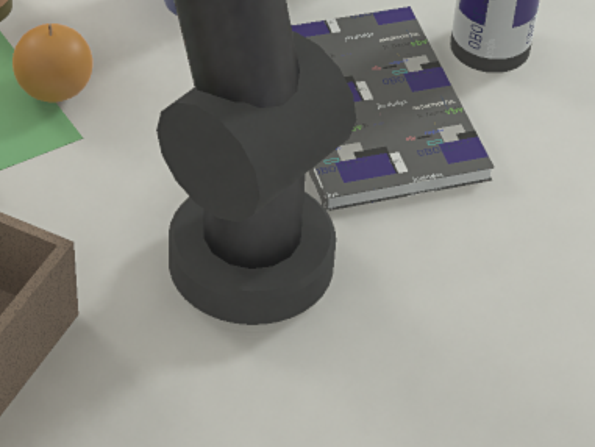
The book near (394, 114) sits 4.6 feet from the camera.
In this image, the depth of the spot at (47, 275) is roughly 4.0 feet.
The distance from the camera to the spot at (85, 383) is 4.1 feet.
